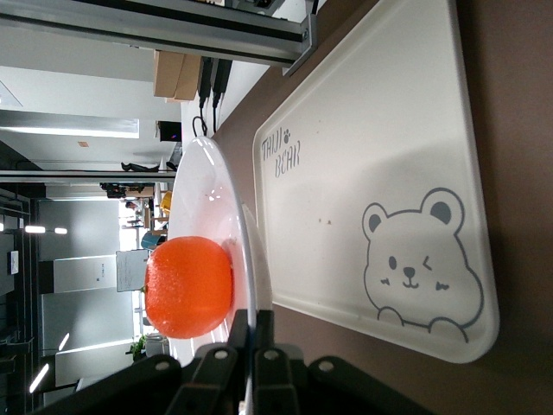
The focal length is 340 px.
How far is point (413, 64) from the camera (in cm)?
24.5
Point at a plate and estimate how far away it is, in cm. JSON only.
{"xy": [216, 207], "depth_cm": 25.4}
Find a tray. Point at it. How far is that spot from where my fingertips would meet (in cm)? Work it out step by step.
Where the fingertips would meet: at (256, 330), depth ≈ 16.4 cm
Tray: at (379, 173), depth ≈ 28.3 cm
Ahead = object depth - fingertip depth = 28.3 - 16.4 = 11.9 cm
Right of the fingertips ≈ 9.6 cm
Down from the fingertips ≈ -9.0 cm
Straight-line distance = sqrt(ahead^2 + right^2 + down^2) = sqrt(11.9^2 + 9.6^2 + (-9.0)^2) = 17.7 cm
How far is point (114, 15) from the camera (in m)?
0.315
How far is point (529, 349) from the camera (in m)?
0.180
